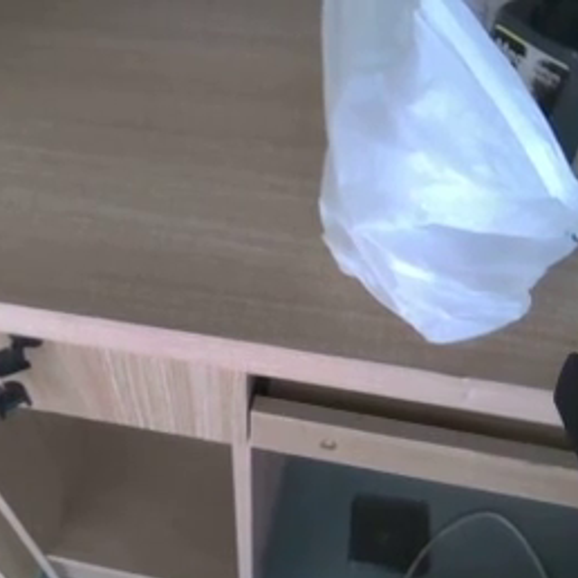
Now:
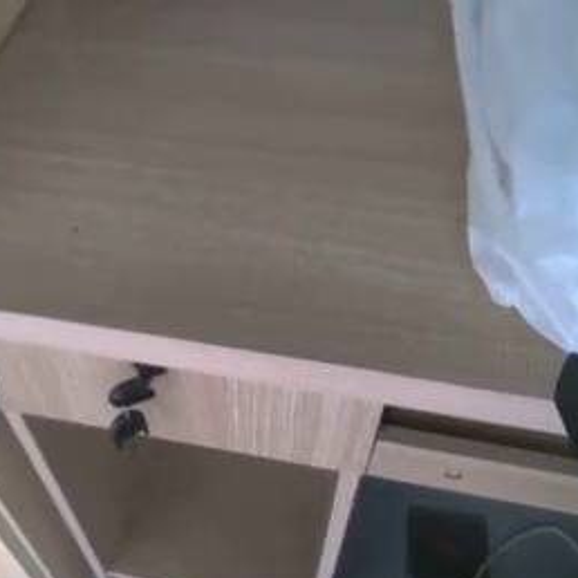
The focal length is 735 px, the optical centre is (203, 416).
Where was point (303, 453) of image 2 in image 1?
[186, 424]
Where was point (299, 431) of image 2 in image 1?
[176, 401]
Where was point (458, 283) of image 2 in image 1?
[312, 254]
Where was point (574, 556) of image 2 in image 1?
[514, 541]
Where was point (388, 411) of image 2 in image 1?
[255, 380]
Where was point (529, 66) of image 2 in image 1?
[357, 42]
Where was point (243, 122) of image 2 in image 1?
[126, 103]
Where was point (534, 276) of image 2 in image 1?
[364, 245]
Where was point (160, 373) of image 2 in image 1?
[35, 344]
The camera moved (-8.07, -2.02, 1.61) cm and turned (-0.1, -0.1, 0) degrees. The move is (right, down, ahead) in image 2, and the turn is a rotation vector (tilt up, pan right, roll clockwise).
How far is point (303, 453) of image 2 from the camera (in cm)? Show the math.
Match in image 1: (186, 424)
Lens distortion: small
With the camera's turn undone = (186, 424) rotated by (0.1, 0.1, 0) degrees = (187, 423)
Disparity in x = 187 − 303 = -116 px
Pixels from centre = 187 − 203 = -16 px
Depth = (focal length × move right − pixels from centre × move ahead) / disparity = (735 × (-8.07) − (-16) × 1.61) / (-116) = (-5931.45 − (-25.76)) / (-116) = -5905.69 / (-116) = 50.9 cm
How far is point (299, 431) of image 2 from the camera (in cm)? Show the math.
Match in image 1: (176, 401)
Lens distortion: small
With the camera's turn undone = (176, 401) rotated by (0.1, 0.1, 0) degrees = (177, 400)
Disparity in x = 177 − 299 = -122 px
Pixels from centre = 177 − 203 = -26 px
Depth = (focal length × move right − pixels from centre × move ahead) / disparity = (735 × (-8.07) − (-26) × 1.61) / (-122) = (-5931.45 − (-41.86)) / (-122) = -5889.59 / (-122) = 48.3 cm
